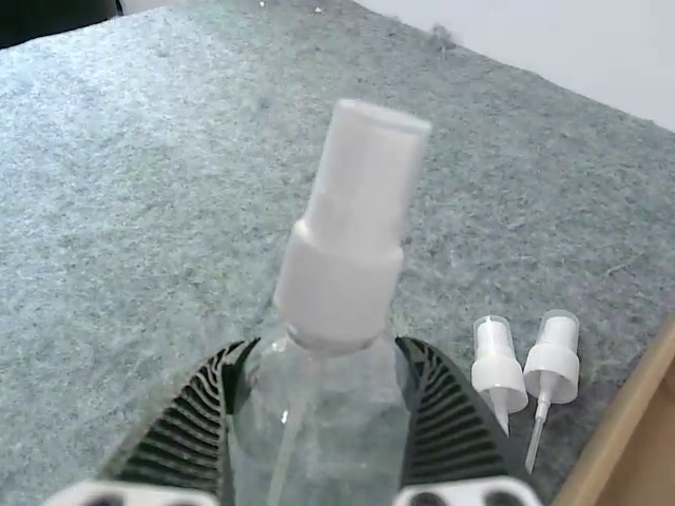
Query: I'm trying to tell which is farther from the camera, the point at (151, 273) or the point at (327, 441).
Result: The point at (151, 273)
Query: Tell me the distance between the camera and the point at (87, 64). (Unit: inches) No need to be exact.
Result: 16 inches
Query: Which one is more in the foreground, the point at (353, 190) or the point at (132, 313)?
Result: The point at (353, 190)
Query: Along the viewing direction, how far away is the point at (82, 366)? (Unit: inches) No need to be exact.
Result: 9 inches
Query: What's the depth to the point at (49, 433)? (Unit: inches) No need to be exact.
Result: 8 inches
